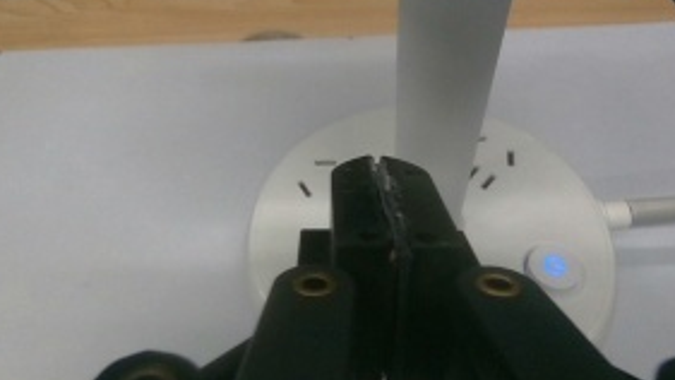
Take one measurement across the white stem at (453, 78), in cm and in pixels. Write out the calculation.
Physical size: about 2.1 cm
Opposite edges: (398, 69), (490, 84)
Size in the image = sqrt((490 - 398)^2 + (84 - 69)^2) = 93 px
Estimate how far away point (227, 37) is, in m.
0.334
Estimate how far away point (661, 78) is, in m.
0.257
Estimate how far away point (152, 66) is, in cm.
28.3
